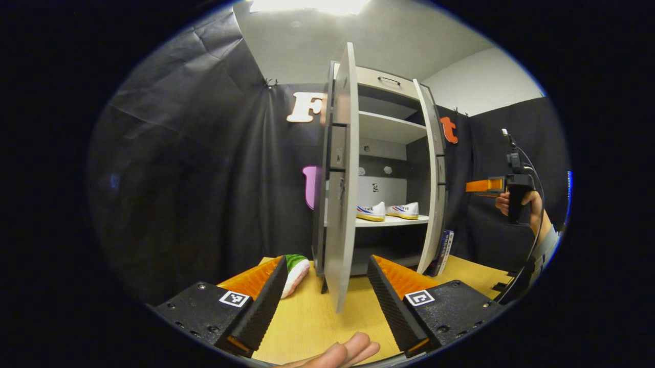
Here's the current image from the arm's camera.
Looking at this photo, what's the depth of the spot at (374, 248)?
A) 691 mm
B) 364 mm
A)
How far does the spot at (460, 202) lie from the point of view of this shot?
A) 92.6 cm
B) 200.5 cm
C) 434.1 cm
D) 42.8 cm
A)
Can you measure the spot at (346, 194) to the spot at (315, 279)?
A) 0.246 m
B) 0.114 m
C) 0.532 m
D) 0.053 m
C)
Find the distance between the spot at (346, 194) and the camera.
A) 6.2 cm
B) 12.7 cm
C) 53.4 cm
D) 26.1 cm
D)
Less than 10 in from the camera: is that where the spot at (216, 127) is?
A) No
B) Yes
A)
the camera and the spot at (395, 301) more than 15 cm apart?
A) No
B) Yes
A)
